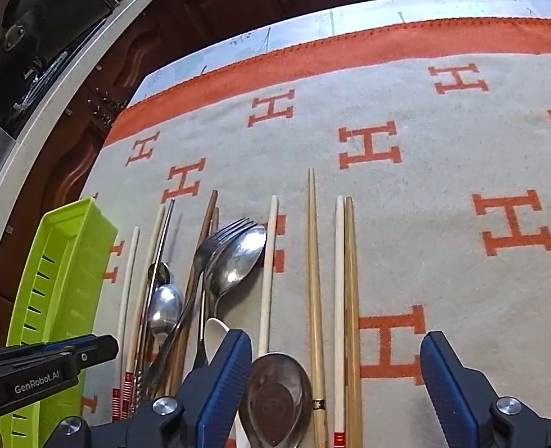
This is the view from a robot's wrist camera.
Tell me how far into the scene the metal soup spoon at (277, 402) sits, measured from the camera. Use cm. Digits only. 16.9
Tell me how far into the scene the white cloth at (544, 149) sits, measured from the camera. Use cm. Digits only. 18.8
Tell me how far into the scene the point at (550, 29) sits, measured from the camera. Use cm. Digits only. 24.3
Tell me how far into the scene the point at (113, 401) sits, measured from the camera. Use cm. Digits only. 23.4
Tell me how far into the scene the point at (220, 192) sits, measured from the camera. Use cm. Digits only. 29.3
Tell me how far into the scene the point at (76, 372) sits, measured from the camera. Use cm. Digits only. 16.9
